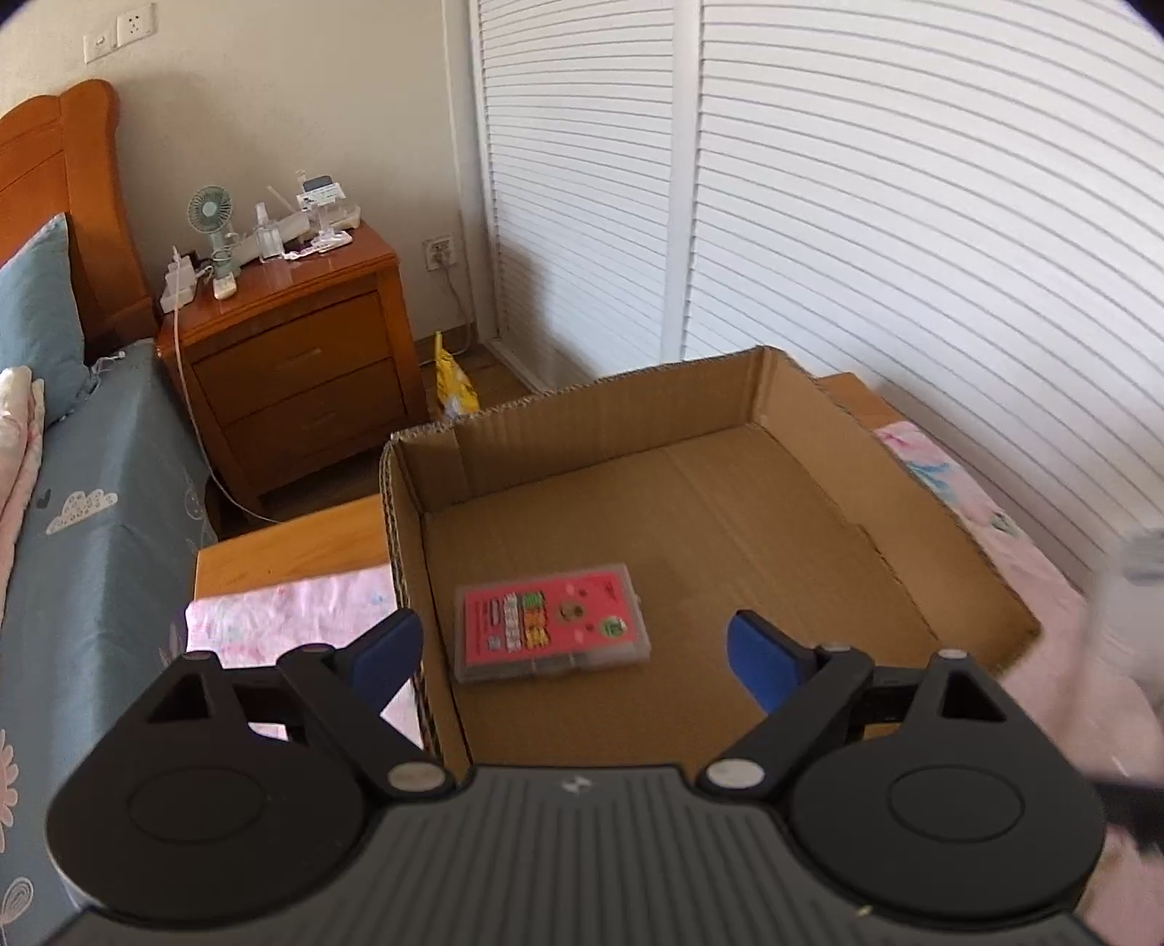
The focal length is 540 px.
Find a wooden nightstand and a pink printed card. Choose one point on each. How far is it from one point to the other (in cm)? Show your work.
Wooden nightstand: pixel (306, 357), depth ~ 89.4 cm
Pink printed card: pixel (551, 632), depth ~ 24.2 cm
Offset in the image plane ~ 57.5 cm
Depth offset = 89.4 - 24.2 = 65.2 cm
Distance = sqrt(offset in the image plane**2 + depth offset**2) = sqrt(57.5**2 + 65.2**2) = 86.9 cm
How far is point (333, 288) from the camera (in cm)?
84.1
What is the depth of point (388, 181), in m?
1.11
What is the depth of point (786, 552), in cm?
28.5
